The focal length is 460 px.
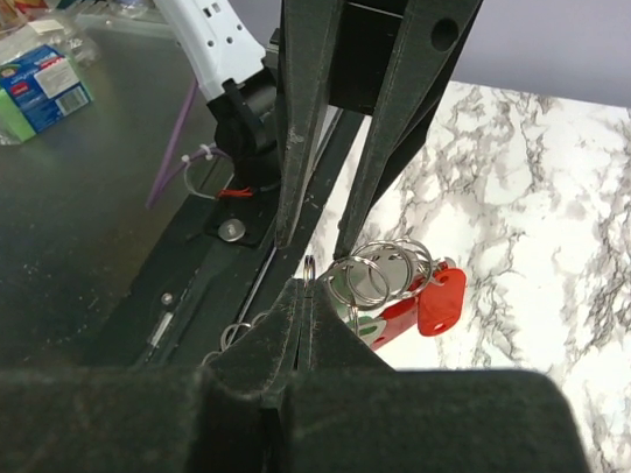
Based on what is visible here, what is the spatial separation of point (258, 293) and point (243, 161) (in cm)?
14.4

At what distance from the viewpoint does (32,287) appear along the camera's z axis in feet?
1.639

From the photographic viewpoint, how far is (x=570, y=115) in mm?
591

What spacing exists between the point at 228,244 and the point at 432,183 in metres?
0.248

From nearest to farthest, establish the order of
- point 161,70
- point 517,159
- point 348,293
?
point 348,293, point 517,159, point 161,70

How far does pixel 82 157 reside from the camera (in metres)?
0.615

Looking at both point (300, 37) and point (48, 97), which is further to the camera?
point (48, 97)

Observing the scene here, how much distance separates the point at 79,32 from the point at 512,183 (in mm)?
686

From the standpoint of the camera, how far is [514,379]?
34 mm

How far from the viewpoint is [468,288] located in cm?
45.8

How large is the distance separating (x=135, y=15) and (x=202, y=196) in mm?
473

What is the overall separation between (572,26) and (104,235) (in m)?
0.636

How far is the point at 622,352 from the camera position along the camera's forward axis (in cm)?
40.7

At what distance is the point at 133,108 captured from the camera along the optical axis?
668 mm

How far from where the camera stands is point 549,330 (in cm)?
42.5

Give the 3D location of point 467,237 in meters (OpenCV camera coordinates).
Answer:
(0.165, 0.001, 0.494)

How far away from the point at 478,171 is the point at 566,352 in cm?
23.1

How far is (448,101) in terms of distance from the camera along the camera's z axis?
627 millimetres

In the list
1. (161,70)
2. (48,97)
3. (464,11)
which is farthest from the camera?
(161,70)

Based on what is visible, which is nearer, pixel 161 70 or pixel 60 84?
pixel 60 84

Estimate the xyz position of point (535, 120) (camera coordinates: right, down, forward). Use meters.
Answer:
(0.290, -0.153, 0.591)

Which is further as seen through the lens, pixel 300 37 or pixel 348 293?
pixel 348 293

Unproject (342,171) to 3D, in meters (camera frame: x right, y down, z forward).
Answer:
(0.033, -0.080, 0.566)
